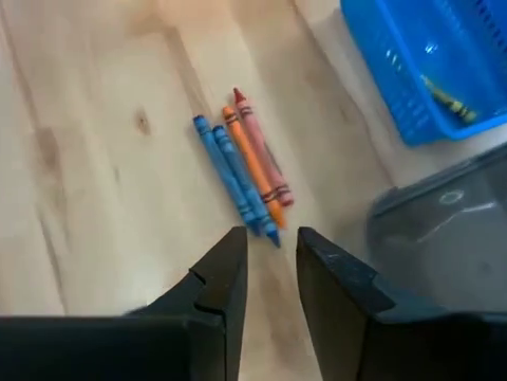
Query: Sideways and up-down adjustment to point the claw at the blue bin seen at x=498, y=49?
[A] 171 millimetres right; 63 millimetres up
[B] 171 millimetres right; 63 millimetres down
[C] 171 millimetres left; 63 millimetres up
[D] 171 millimetres left; 63 millimetres down
Result: [A]
Query: Should you shift left or right to be lined up with the blue crayon seen at x=228, y=148?
[A] left
[B] right
Result: [A]
Query: How far is the red crayon seen at x=267, y=163 from my fingertips?
[A] 249 millimetres
[B] 125 millimetres
Result: [B]
